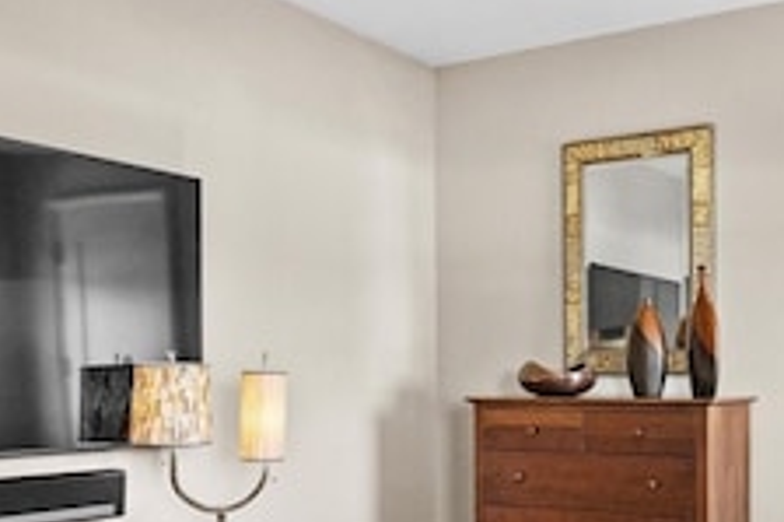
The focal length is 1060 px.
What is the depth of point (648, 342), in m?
3.520
